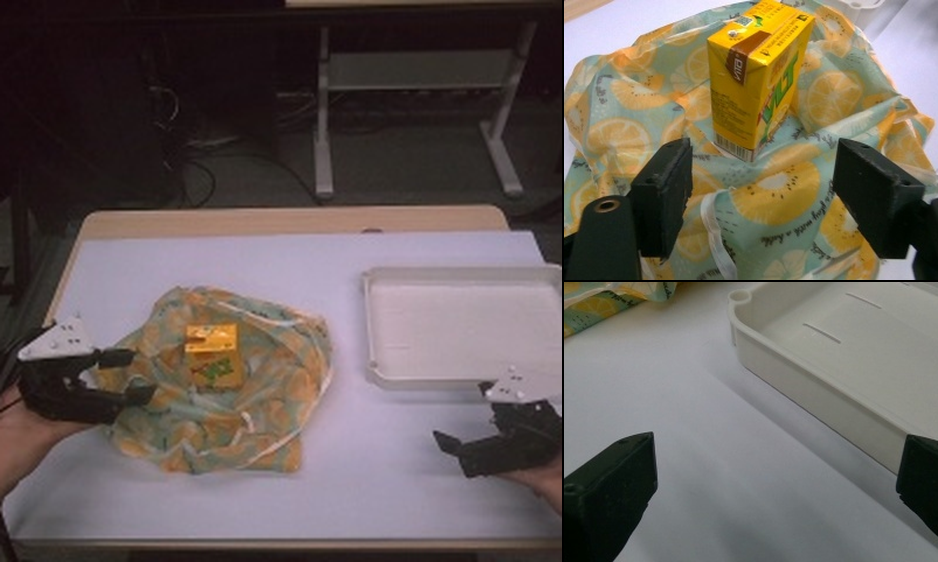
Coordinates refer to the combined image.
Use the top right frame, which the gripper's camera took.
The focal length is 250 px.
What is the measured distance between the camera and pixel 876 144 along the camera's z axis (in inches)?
6.13

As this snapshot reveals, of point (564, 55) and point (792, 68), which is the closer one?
point (792, 68)

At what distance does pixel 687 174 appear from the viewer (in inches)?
3.60

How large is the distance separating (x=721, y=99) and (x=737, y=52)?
0.145 feet

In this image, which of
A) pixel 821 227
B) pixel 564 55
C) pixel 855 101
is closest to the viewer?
pixel 821 227

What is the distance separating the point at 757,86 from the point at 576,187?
0.156 m

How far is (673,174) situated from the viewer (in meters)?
0.076

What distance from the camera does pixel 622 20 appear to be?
326mm

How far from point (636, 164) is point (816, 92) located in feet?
0.502

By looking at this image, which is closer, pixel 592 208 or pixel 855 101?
pixel 592 208

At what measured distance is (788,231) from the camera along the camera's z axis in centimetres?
13.3

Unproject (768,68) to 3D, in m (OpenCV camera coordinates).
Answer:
(0.009, -0.039, 0.137)

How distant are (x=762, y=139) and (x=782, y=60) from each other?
0.245 feet

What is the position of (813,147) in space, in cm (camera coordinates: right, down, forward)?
(3.6, 0.4, 15.0)

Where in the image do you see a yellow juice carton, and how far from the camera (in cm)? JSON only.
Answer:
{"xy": [751, 75], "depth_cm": 14.4}

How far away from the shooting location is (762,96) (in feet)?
0.515

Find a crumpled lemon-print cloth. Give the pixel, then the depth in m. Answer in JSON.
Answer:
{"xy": [622, 117], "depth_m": 0.167}

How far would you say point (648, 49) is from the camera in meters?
0.202

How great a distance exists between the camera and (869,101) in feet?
0.602
